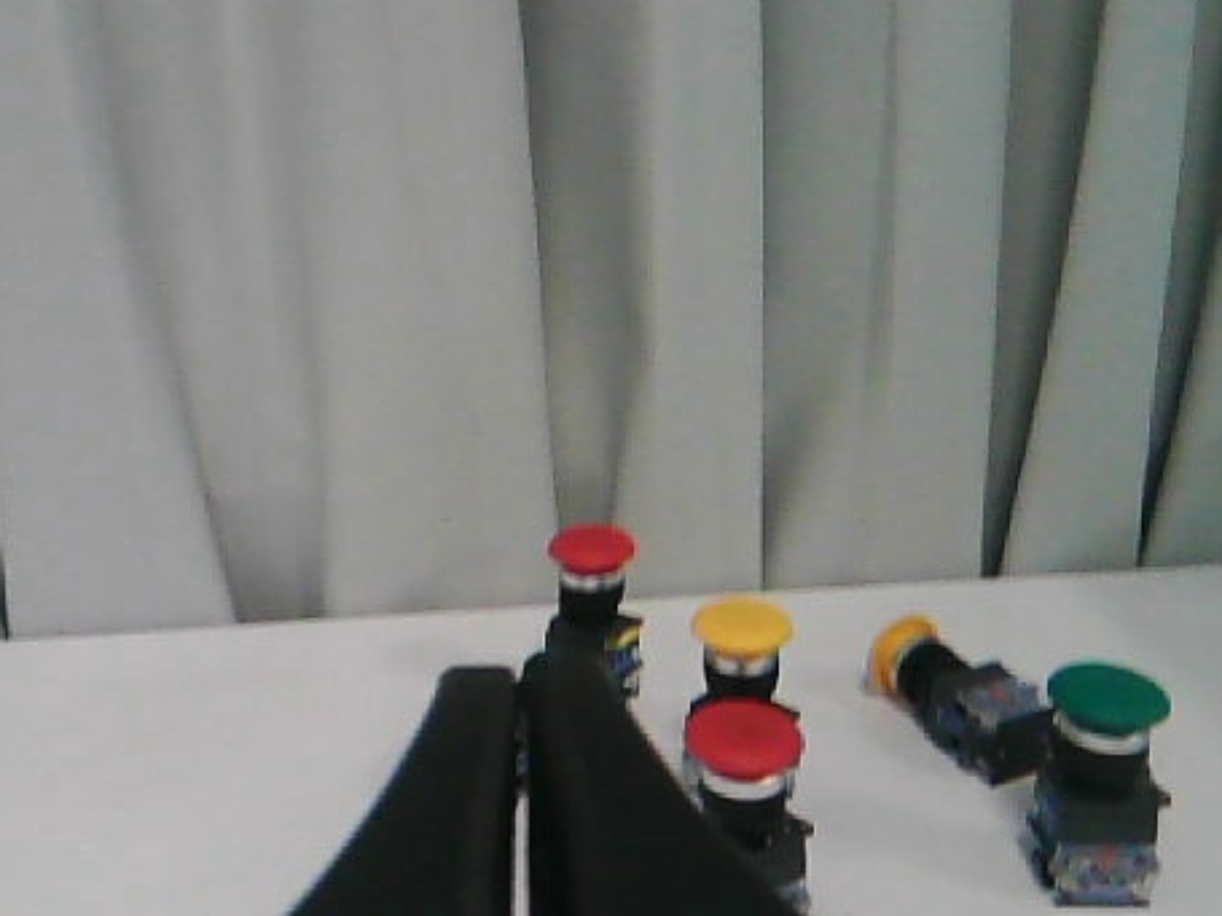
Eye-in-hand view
Q: Suppose the robot is aiming for the green-capped button at (1105, 697) but is positioned above the yellow button at (742, 624) by mistake. To fix this, should it move left or right?
Options: left | right
A: right
Q: If this photo is mirrored horizontally, which side of the yellow button at (742, 624) will the green-capped button at (1105, 697) be on, right or left?
Options: left | right
A: left
